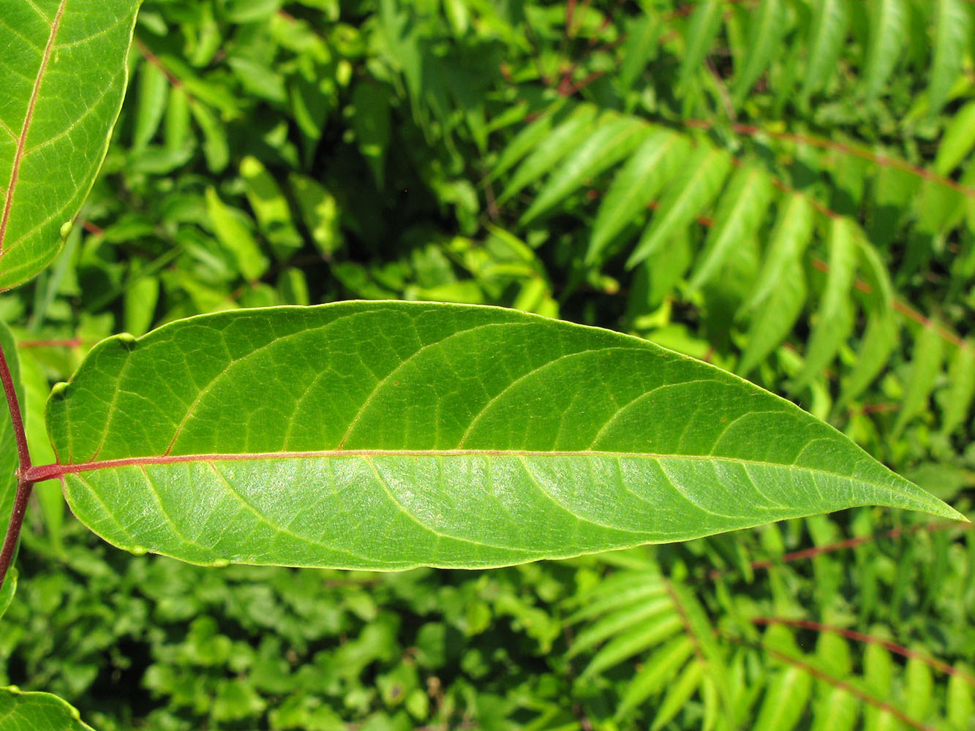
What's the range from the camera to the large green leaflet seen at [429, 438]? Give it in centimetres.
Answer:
It's 12.7cm away.
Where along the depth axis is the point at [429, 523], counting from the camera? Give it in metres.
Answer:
Around 0.123m.
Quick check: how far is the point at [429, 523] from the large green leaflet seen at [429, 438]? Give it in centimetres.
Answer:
Approximately 1.2cm.
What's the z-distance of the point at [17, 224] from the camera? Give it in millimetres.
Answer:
128mm or so.
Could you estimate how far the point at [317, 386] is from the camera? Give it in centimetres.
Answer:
Roughly 12.4cm from the viewpoint.
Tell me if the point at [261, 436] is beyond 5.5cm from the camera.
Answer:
Yes
